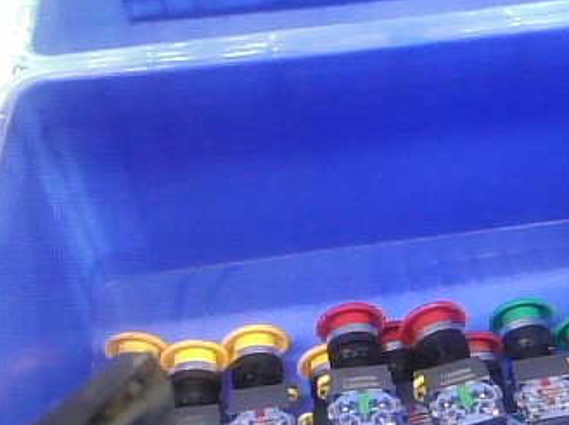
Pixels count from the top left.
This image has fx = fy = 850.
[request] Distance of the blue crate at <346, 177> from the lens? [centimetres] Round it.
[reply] 52 centimetres
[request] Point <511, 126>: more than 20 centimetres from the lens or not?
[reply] yes
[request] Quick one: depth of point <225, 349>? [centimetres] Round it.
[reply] 48 centimetres
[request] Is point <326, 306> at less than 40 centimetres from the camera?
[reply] no
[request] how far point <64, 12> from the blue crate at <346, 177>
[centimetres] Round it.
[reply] 22 centimetres
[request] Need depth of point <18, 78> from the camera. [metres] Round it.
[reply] 0.46 metres
